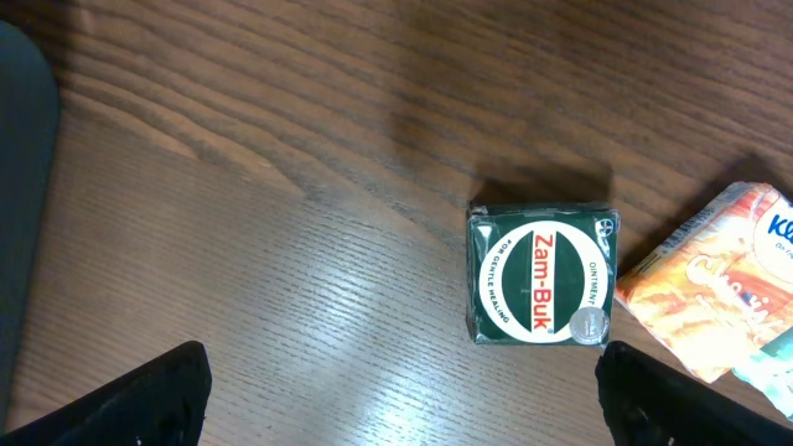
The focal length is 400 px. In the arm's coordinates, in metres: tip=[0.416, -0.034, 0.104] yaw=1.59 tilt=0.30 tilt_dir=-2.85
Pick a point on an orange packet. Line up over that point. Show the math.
Orange packet: at (706, 292)
Going straight down, the gripper lands at: (416, 254)
Offset right in the picture ≈ 0.122 m
Offset up in the picture ≈ -0.005 m
Picture right, in the arm's axes = (cos(yaw), sin(yaw)) = (cos(1.59), sin(1.59)) = (-0.019, 1.000)
Picture up, in the arm's axes = (-sin(yaw), cos(yaw)) = (-1.000, -0.019)
Move = offset right * picture right + offset up * picture up = 0.122 * (-0.019, 1.000) + (-0.005) * (-1.000, -0.019) = (0.003, 0.122) m
New position = tip + move = (0.416, -0.034) + (0.003, 0.122) = (0.419, 0.088) m
Length of the move = sqrt(0.003^2 + 0.122^2) = 0.122 m
Lined up to begin with (within 0.02 m)? 0.122 >= 0.02, so no
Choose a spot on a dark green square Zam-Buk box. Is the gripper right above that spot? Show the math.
Dark green square Zam-Buk box: at (540, 247)
Going straight down, the gripper lands at: (416, 254)
Offset right in the picture ≈ 0.053 m
Offset up in the picture ≈ 0.012 m
Picture right, in the arm's axes = (cos(yaw), sin(yaw)) = (cos(1.59), sin(1.59)) = (-0.019, 1.000)
Picture up, in the arm's axes = (-sin(yaw), cos(yaw)) = (-1.000, -0.019)
Move = offset right * picture right + offset up * picture up = 0.053 * (-0.019, 1.000) + 0.012 * (-1.000, -0.019) = (-0.013, 0.053) m
New position = tip + move = (0.416, -0.034) + (-0.013, 0.053) = (0.403, 0.019) m
Length of the move = sqrt((-0.013)^2 + 0.053^2) = 0.055 m
Lined up (within 0.02 m)? 0.055 >= 0.02, so no
